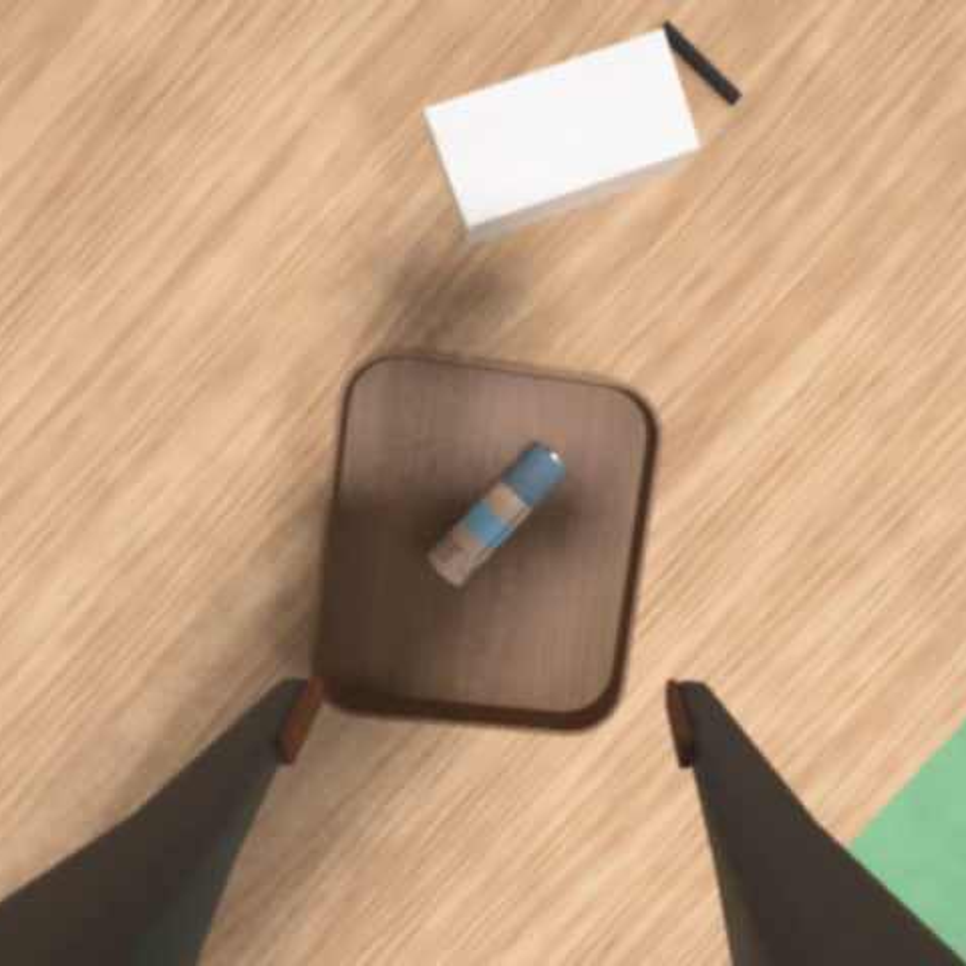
Q1. What vertical jog, in the end effector's frame, puts the fingertips in line with the box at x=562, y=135? Use metres.
A1. 0.100 up

Q2. What vertical jog, in the end effector's frame, puts the fingertips in line with the driver bit? Use metres.
A2. 0.131 up

Q3. What vertical jog, in the end effector's frame, puts the fingertips in line with the spot at x=431, y=292? Use metres.
A3. 0.043 up

